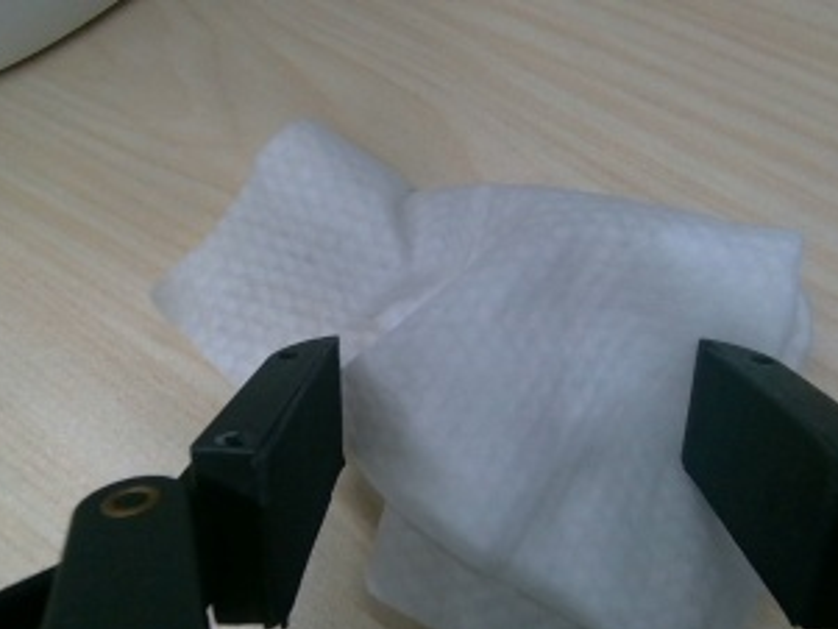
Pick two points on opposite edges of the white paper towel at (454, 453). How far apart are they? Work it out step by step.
Real span ≈ 8.0 cm
Edge pixels: (417, 617), (514, 188)
Span in pixels = √((514 - 417)² + (617 - 188)²) = 440 px
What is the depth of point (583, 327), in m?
0.094
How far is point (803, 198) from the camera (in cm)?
12.4
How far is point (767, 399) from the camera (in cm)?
7.2
